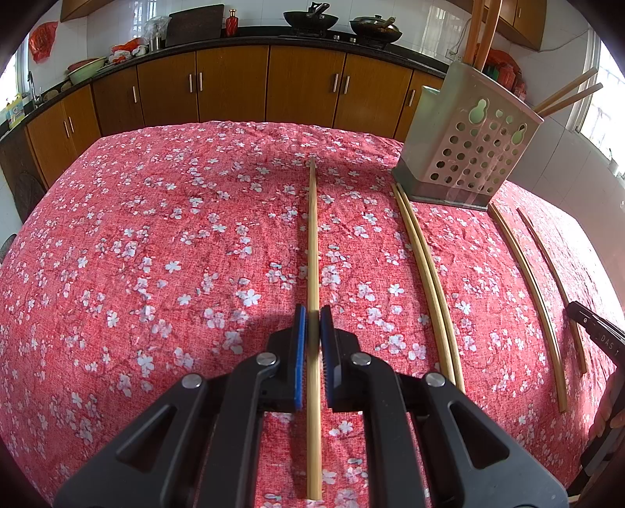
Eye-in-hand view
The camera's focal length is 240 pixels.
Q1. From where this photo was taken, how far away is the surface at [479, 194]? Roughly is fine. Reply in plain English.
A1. The depth of the surface at [479, 194] is 22 cm.

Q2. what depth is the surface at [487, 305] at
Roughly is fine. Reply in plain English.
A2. The surface at [487, 305] sits 15 cm from the camera.

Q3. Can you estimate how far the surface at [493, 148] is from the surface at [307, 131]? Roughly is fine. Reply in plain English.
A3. The distance from the surface at [307, 131] to the surface at [493, 148] is 22 cm.

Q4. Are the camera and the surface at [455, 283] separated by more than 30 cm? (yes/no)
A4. No.

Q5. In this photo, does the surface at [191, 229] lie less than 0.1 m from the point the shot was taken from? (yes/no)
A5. No.

